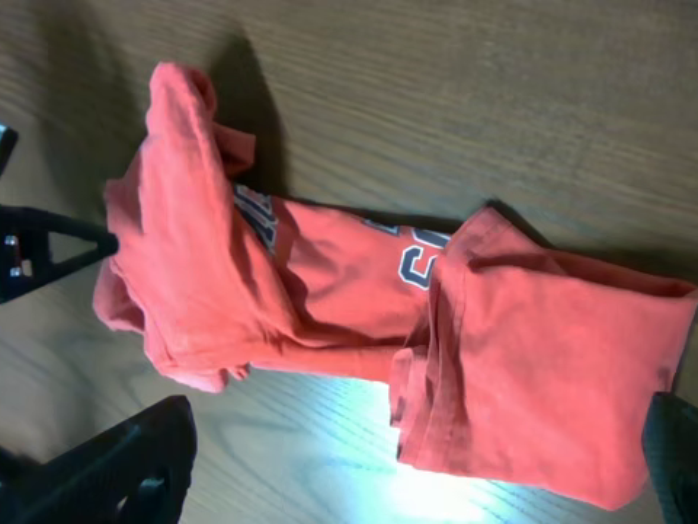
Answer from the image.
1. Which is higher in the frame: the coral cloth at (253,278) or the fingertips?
the coral cloth at (253,278)
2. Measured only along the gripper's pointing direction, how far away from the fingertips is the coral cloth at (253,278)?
23.8 centimeters
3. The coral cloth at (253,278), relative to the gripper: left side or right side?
left
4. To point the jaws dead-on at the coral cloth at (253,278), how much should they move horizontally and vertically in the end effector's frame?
left by 12.1 centimeters, down by 8.6 centimeters
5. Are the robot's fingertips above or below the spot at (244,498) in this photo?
above
